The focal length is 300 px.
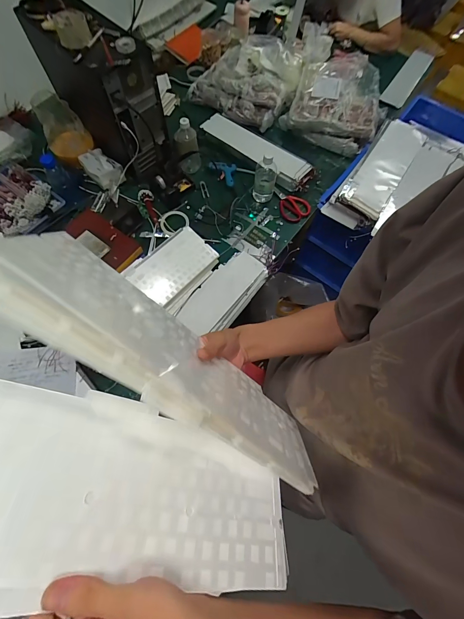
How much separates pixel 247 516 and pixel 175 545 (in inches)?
3.38

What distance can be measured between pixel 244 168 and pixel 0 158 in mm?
865

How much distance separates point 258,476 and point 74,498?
20.1 centimetres

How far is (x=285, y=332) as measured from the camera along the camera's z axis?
48.0cm

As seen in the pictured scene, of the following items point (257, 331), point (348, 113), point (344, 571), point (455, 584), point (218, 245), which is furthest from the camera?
point (344, 571)

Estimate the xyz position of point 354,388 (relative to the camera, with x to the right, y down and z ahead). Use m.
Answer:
(0.132, 0.085, 0.320)

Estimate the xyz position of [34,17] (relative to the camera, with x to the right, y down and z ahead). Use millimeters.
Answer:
(-544, -805, 820)

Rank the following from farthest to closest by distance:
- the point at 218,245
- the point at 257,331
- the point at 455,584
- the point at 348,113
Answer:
the point at 348,113 → the point at 218,245 → the point at 257,331 → the point at 455,584

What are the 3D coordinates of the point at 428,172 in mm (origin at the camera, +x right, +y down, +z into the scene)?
(659, -459, 995)

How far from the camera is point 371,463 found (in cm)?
27.2

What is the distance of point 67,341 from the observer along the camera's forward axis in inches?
10.56

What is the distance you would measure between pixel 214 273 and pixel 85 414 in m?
0.667

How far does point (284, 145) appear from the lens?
3.698ft

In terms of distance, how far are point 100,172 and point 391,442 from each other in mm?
1109

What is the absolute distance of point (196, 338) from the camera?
0.425 m

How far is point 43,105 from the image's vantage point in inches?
38.47

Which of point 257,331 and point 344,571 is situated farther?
point 344,571

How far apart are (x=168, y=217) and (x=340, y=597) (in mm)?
1619

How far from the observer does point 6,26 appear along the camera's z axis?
0.979 meters

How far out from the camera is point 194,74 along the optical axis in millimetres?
1305

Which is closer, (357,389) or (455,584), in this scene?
(455,584)

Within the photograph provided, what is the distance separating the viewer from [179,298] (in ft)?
2.821

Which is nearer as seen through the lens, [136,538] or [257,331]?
[136,538]
